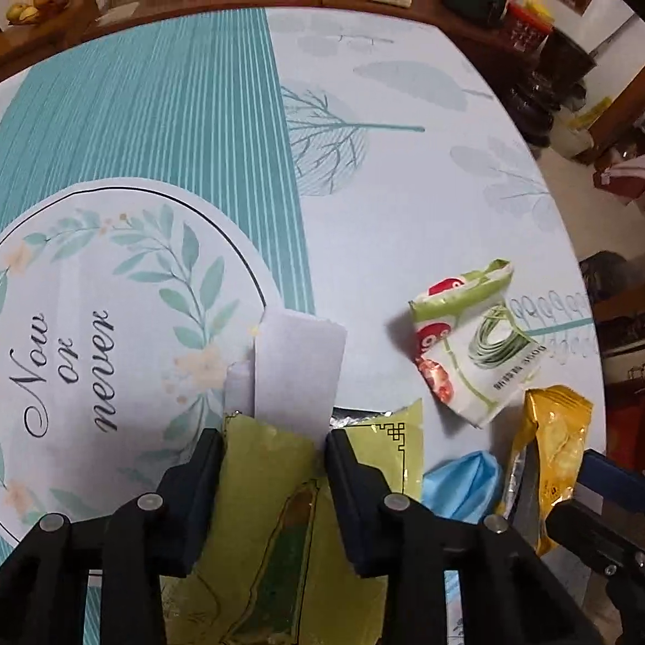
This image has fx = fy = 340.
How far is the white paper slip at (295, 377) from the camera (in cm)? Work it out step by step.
Real size ≈ 3.0 cm
Opposite edges: (254, 368), (337, 387)
Size in the image = √((337 - 254)² + (387 - 368)²) = 85 px
Depth = focal length × real size / size in the image = 340 × 3.0 / 85 = 12.0 cm
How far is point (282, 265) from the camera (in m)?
0.15
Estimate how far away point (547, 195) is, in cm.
16.7
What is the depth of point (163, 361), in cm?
14.4
